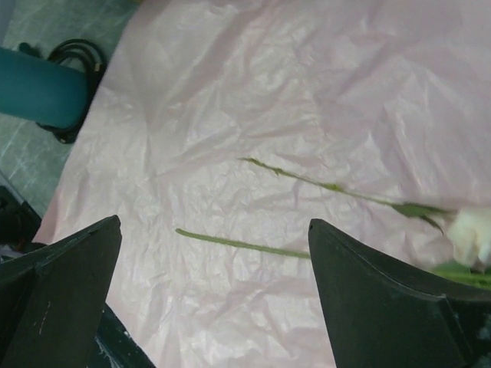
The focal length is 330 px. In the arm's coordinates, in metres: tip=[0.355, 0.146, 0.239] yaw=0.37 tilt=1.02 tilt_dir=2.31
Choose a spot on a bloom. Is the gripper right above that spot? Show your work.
Bloom: pixel (482, 231)
Going straight down, the gripper lands at: (333, 209)
Offset right in the picture ≈ 0.119 m
Offset up in the picture ≈ -0.014 m
Picture right, in the arm's axes = (cos(yaw), sin(yaw)) = (cos(0.37), sin(0.37)) = (0.932, 0.362)
Picture up, in the arm's axes = (-sin(yaw), cos(yaw)) = (-0.362, 0.932)
Move = offset right × picture right + offset up × picture up = 0.119 × (0.932, 0.362) + (-0.014) × (-0.362, 0.932) = (0.116, 0.030) m
Target = tip + move = (0.355, 0.146) + (0.116, 0.030) = (0.471, 0.176) m
Distance to move = √(0.116² + 0.030²) = 0.120 m
Lined up (within 0.02 m)? 0.120 ≥ 0.02, so no
